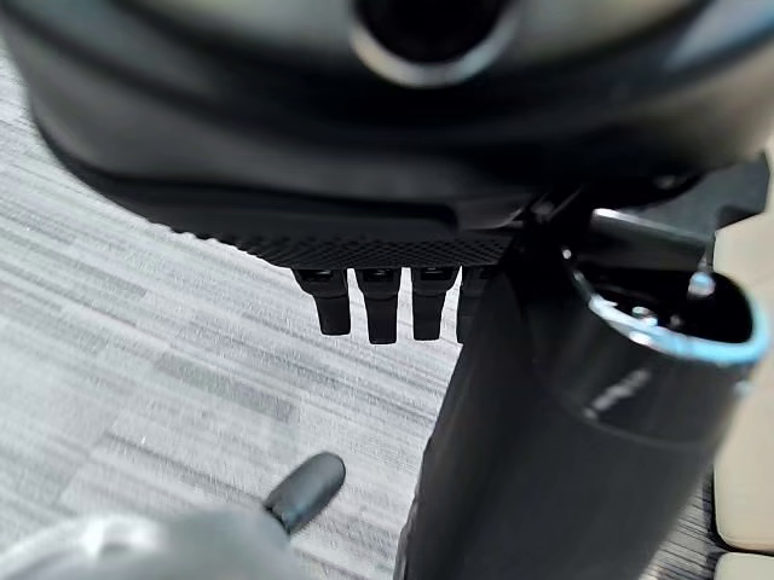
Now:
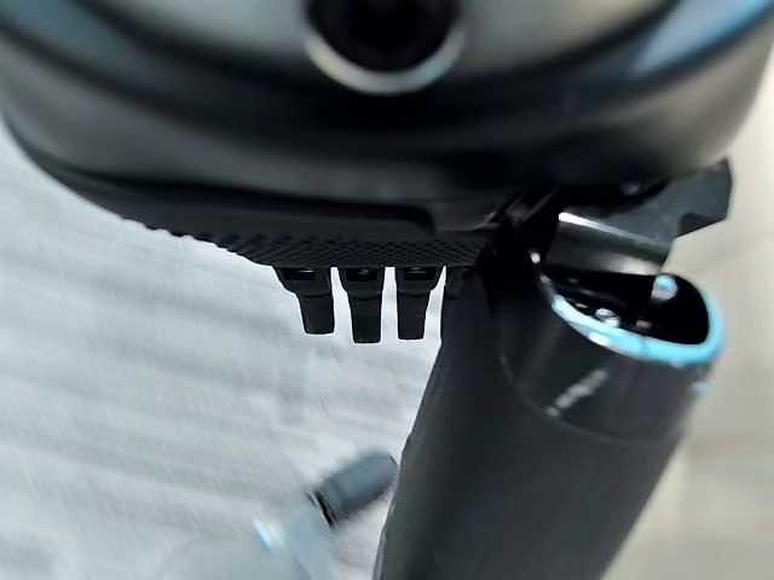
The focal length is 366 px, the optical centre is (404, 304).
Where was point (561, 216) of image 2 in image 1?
moved
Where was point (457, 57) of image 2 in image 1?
moved
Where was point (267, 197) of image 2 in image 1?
on the gripper
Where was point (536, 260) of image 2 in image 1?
moved
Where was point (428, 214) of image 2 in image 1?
on the gripper
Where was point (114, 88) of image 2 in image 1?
on the gripper
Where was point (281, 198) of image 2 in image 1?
on the gripper
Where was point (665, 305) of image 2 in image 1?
on the gripper
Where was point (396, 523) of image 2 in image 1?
on the gripper
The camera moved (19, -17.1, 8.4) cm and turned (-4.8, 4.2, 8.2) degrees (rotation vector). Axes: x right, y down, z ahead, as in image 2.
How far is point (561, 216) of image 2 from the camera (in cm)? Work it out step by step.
Match in image 1: it moved, so can't triangulate
Depth ≈ 5.9 cm
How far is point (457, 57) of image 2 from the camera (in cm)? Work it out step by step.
Match in image 1: it moved, so can't triangulate
Depth ≈ 4.6 cm
